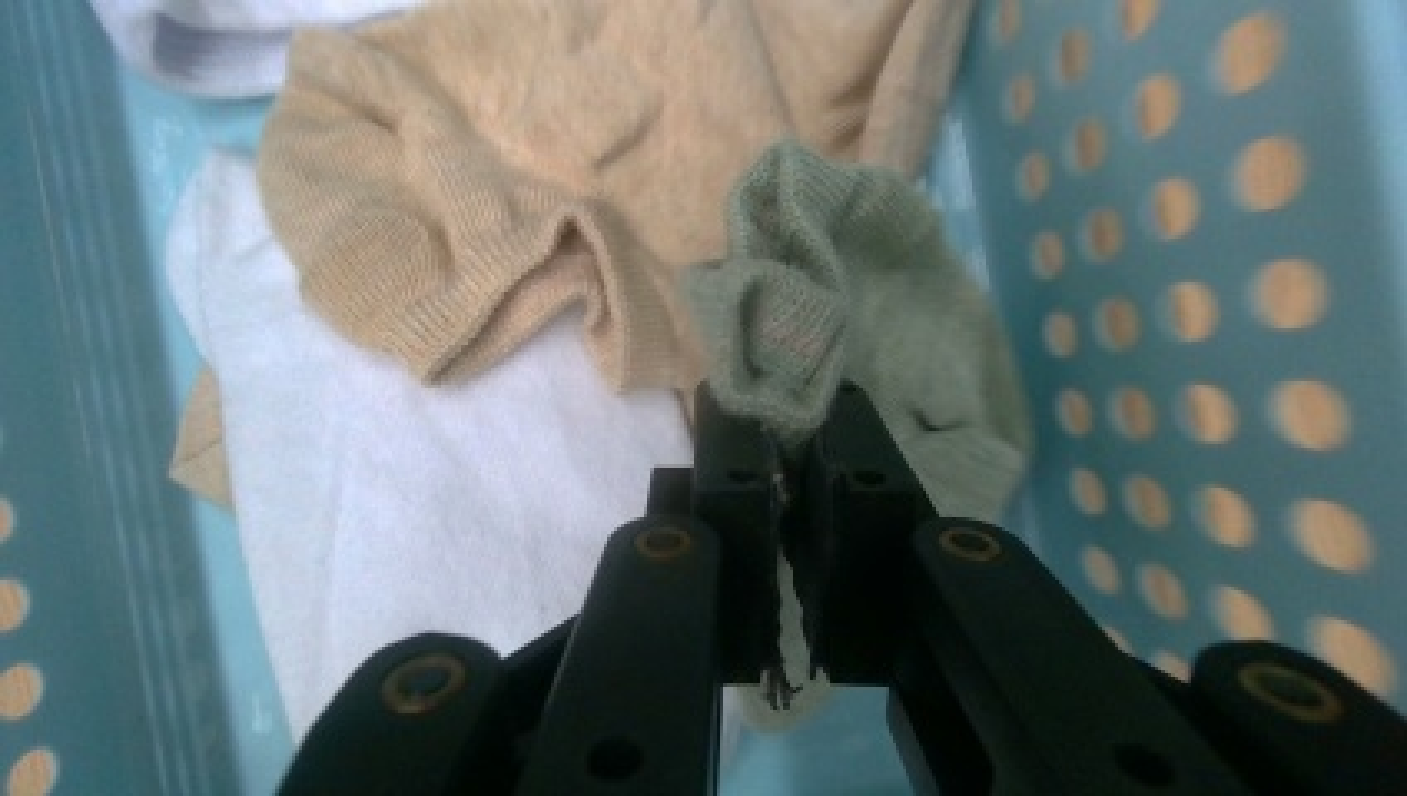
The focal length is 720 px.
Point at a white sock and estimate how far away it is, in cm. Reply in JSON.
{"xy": [449, 499], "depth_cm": 12.4}
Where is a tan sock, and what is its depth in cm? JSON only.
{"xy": [499, 184], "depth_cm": 12.8}
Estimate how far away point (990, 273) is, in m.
0.152
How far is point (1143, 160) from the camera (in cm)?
10.7
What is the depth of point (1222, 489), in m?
0.103
